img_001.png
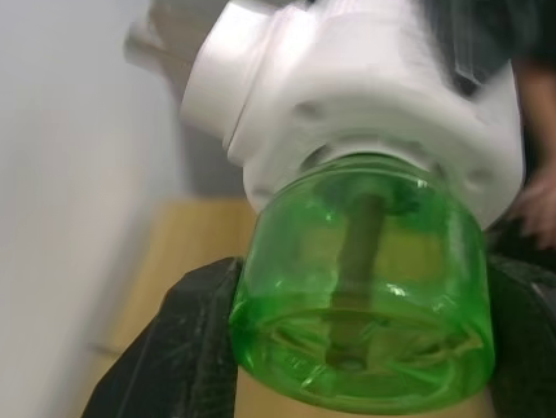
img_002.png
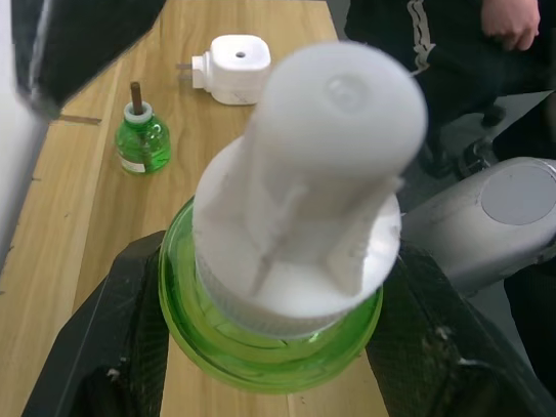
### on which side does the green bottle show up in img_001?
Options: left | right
right

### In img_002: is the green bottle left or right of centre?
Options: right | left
left

